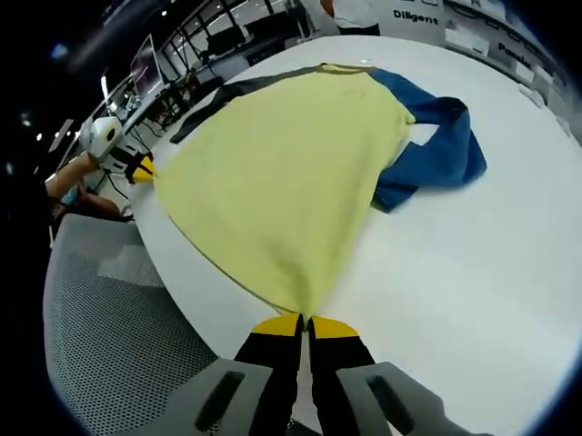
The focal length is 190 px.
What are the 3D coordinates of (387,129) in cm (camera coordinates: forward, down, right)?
(18.3, -11.2, 9.8)

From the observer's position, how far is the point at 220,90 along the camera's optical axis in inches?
12.91

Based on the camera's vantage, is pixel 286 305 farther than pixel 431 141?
No

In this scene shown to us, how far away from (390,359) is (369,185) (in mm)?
138

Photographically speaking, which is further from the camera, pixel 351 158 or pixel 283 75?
pixel 283 75

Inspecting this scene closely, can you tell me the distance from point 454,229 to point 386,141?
4.47 inches

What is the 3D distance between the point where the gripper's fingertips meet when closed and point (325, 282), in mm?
18

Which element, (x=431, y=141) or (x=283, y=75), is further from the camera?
(x=283, y=75)

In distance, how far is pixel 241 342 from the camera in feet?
0.42

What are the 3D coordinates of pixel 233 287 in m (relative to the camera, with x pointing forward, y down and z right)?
(0.152, 0.051, -0.059)

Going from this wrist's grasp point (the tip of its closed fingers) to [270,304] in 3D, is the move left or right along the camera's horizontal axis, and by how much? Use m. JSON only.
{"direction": "left", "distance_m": 0.035}

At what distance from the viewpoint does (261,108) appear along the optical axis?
28.3 centimetres

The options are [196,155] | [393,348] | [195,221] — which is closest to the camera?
[393,348]

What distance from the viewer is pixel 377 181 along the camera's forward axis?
15.5 cm

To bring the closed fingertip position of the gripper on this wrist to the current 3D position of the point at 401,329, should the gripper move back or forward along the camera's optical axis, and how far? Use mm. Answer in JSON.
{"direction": "back", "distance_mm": 24}

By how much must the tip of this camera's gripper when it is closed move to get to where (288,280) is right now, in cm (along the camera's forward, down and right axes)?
(1.2, -1.6, -2.1)

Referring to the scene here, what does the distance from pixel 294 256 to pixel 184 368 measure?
0.531 ft

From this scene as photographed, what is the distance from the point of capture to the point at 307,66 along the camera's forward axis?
0.36 m

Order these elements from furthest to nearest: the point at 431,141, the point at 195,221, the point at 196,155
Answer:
the point at 196,155 > the point at 195,221 > the point at 431,141

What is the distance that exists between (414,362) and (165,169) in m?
0.46

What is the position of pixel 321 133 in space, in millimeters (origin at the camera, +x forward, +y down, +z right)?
(206, -112, 24)

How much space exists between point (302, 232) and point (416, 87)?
303mm

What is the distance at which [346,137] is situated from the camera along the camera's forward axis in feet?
0.63

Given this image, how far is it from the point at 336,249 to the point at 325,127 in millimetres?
154

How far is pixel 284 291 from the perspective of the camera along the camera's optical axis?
0.14 meters

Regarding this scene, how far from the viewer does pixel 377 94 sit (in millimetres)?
222

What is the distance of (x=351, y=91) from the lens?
0.24 metres
